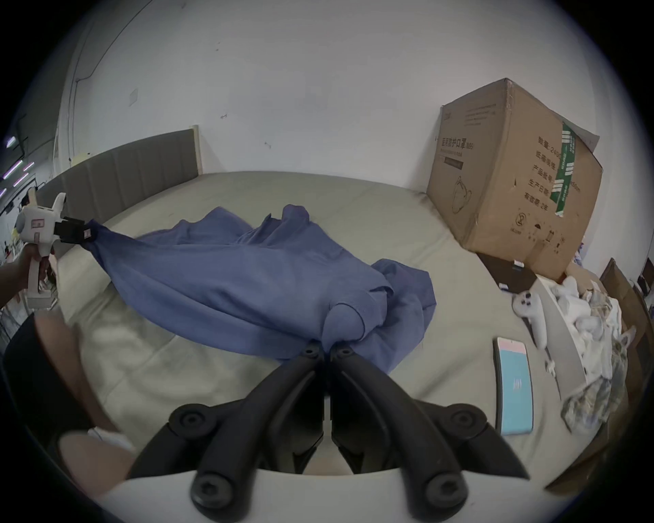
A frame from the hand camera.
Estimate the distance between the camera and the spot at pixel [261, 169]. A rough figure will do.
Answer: The depth of the spot at pixel [261, 169] is 1.08 meters.
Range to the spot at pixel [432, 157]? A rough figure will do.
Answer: Relative to the camera, the spot at pixel [432, 157] sits at a depth of 0.82 meters.
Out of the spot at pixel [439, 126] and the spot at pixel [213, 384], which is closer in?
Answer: Between the spot at pixel [213, 384] and the spot at pixel [439, 126], the nearer to the camera turns out to be the spot at pixel [213, 384].
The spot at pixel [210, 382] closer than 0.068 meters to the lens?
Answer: No
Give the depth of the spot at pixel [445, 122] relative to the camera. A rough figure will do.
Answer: The distance between the lens and the spot at pixel [445, 122] is 0.63 meters.
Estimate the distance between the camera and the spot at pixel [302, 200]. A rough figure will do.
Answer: Looking through the camera, the spot at pixel [302, 200] is about 0.62 meters away.
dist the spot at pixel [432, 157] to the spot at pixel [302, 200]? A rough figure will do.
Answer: Measured in 3D, the distance from the spot at pixel [432, 157] to the spot at pixel [302, 200] is 0.75 meters.
